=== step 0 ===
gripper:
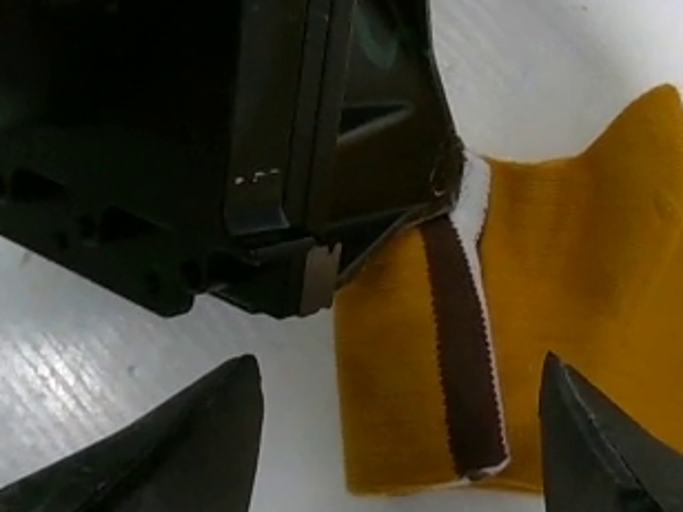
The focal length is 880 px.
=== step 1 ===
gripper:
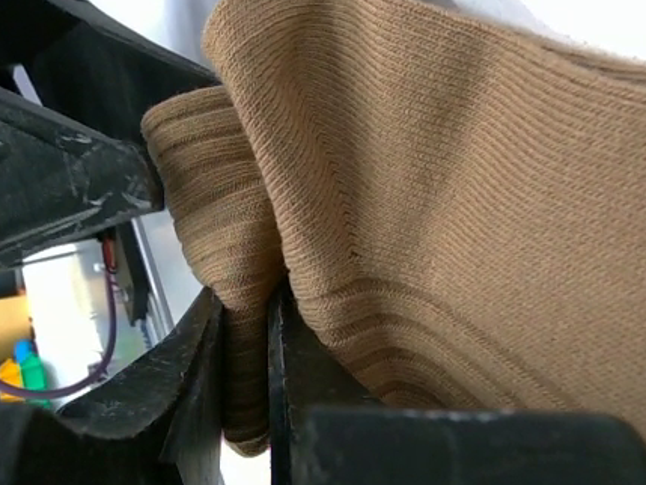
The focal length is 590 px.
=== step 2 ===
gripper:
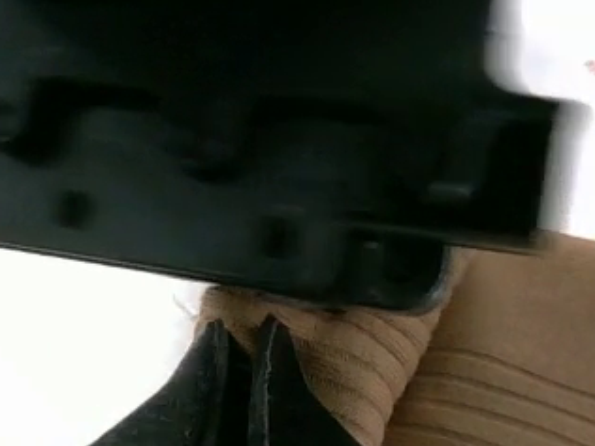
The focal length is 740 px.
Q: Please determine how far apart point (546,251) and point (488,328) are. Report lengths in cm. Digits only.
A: 2.7
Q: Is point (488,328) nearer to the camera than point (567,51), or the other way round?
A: point (488,328)
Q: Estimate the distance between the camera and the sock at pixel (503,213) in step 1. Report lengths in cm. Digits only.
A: 8.7
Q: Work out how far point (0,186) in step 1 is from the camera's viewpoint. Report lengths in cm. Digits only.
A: 12.6
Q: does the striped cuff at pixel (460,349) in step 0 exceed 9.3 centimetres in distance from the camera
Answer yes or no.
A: Yes
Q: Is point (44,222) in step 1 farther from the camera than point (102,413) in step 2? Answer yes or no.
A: No
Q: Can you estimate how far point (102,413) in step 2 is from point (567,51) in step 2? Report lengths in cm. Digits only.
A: 16.0
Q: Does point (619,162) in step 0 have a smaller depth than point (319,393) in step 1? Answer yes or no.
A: No
